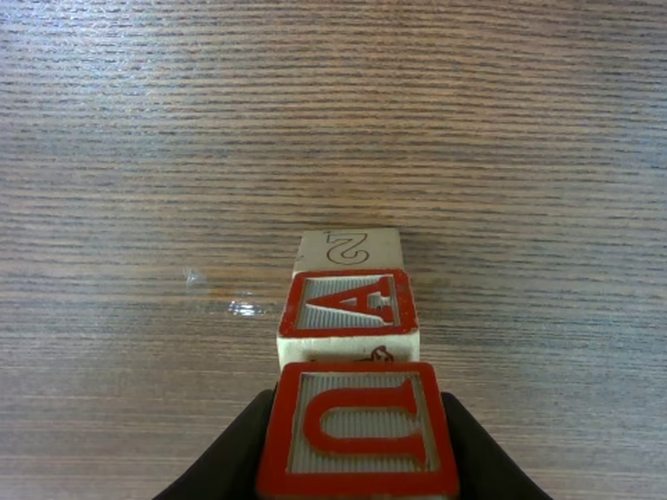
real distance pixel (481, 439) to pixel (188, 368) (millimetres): 133
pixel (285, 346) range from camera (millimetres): 94
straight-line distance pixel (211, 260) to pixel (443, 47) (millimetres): 98
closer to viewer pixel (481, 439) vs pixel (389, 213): pixel (481, 439)
